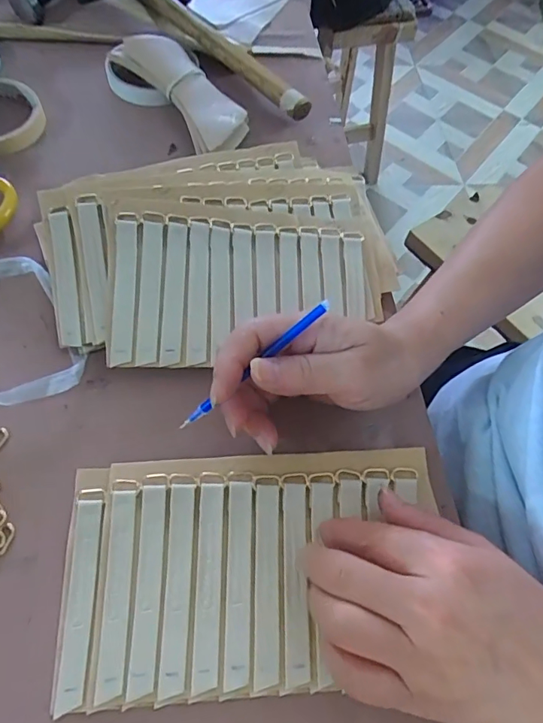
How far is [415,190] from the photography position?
4.552ft

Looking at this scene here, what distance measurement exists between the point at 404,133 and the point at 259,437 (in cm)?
144.4

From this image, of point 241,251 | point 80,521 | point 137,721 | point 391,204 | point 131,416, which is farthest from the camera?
point 391,204

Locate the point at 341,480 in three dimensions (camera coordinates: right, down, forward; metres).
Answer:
(0.042, 0.071, 0.290)

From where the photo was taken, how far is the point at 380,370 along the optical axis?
0.26 m

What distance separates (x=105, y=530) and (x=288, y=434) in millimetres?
118

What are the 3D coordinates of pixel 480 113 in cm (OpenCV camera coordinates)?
(66.1, -78.2, 153.3)

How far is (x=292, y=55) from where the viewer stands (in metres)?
0.50

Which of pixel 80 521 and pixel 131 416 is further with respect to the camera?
pixel 131 416

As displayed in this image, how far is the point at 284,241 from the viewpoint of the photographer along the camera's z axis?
353 millimetres

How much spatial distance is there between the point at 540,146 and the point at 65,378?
1.69 m

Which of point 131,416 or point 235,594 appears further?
point 131,416

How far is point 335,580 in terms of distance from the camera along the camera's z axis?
0.22 m

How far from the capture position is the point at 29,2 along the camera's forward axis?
1.565 feet

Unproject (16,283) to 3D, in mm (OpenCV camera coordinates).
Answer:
(-181, -55, 346)

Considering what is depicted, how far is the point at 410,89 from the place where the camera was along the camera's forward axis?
1.54 metres

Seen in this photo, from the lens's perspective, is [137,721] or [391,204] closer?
[137,721]

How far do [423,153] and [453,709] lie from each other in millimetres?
1508

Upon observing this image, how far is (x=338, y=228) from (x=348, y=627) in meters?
0.26

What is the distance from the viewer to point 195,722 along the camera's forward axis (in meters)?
0.24

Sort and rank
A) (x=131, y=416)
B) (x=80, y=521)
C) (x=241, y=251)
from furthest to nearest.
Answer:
1. (x=241, y=251)
2. (x=131, y=416)
3. (x=80, y=521)

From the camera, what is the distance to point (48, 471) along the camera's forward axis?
289mm

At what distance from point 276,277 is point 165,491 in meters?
0.17
